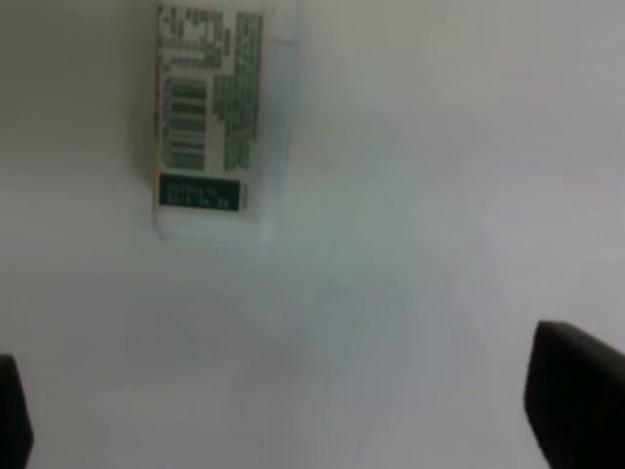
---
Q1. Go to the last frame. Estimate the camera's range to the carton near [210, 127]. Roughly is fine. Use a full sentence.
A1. The estimated depth of the carton near [210, 127] from the camera is 18 centimetres.

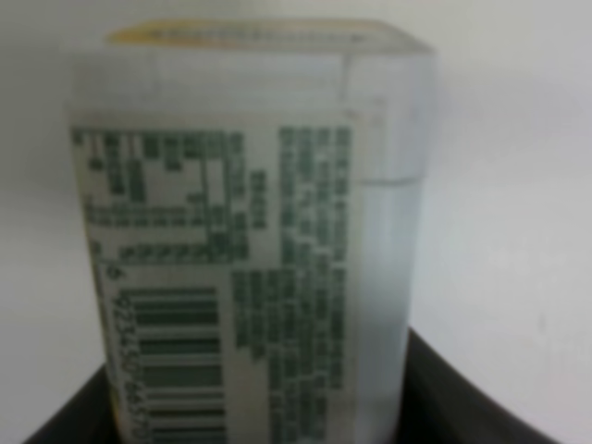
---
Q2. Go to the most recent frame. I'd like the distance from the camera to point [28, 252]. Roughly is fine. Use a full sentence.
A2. The camera is separated from point [28, 252] by 17 centimetres.

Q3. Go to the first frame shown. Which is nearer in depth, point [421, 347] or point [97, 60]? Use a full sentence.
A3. For point [421, 347] versus point [97, 60], closer to the camera is point [97, 60].

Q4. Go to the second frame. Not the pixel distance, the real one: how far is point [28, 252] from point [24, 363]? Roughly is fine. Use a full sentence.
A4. Point [28, 252] and point [24, 363] are 4 centimetres apart.

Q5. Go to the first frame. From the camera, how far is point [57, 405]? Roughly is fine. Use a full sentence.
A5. Seen from the camera, point [57, 405] lies at a depth of 24 centimetres.

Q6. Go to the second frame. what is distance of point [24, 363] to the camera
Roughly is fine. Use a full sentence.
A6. The camera's distance to point [24, 363] comes out to 18 centimetres.

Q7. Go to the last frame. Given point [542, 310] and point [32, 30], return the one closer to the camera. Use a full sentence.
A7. Weighing point [542, 310] against point [32, 30] for camera distance, the nearer is point [32, 30].

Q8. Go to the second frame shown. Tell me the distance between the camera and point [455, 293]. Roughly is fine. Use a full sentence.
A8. The camera's distance to point [455, 293] comes out to 17 centimetres.

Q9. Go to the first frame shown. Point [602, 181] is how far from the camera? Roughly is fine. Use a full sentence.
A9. The camera is separated from point [602, 181] by 22 centimetres.

